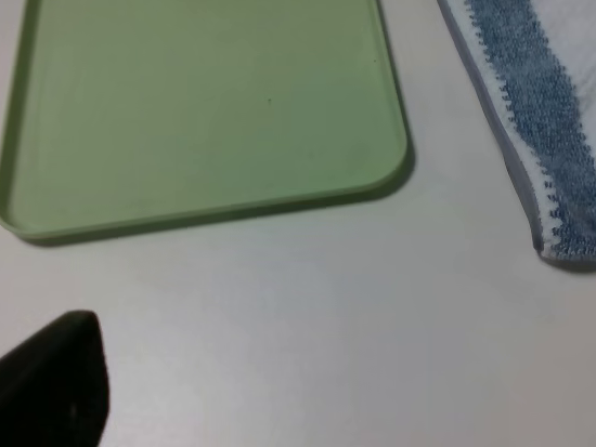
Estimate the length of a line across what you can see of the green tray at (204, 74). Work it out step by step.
Actual span ≈ 26.9 cm
Edges: (14, 83), (394, 83)
Apparent span = 394 - 14 = 380 px
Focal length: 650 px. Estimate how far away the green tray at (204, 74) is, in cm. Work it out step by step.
Distance from the camera = focal length * actual span / apparent span = 650 * 26.9 / 380 = 46.0 cm
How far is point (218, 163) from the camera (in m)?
0.427
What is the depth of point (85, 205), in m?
0.418
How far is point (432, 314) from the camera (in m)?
0.368
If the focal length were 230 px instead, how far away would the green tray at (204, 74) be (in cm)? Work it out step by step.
Distance from the camera = focal length * actual span / apparent span = 230 * 26.9 / 380 = 16.3 cm
